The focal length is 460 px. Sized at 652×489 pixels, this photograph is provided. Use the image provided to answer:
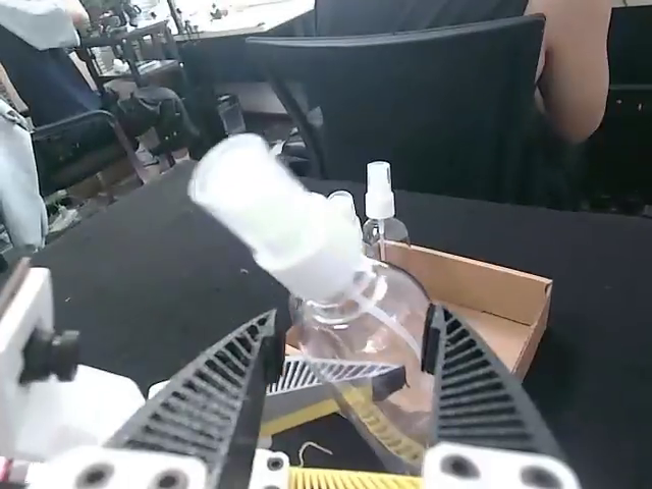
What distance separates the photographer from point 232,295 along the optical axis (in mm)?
508

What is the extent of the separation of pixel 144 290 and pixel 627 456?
1.597ft

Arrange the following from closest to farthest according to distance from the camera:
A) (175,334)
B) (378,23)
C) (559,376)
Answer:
(559,376) < (175,334) < (378,23)

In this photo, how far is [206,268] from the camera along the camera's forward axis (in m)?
0.556

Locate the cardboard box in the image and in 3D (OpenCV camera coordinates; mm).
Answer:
(479,286), at (127, 36, 400)

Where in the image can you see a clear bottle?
[357,307]

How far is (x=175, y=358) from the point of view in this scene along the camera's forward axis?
452 millimetres

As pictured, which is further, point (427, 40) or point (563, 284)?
point (427, 40)

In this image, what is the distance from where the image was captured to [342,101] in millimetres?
743

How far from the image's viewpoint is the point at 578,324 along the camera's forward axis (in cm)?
38.0

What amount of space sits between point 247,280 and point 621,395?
369 mm

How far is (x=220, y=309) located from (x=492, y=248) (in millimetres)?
295

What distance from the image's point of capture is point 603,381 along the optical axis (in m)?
0.338

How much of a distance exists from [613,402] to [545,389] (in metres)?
0.044

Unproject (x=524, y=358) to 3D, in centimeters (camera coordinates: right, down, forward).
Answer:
(14.1, 8.4, 34.1)

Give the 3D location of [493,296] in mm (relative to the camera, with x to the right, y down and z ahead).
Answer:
(138, 45, 398)

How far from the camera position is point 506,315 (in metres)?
0.401

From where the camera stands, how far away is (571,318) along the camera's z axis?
387 millimetres

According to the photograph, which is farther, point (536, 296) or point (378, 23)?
point (378, 23)
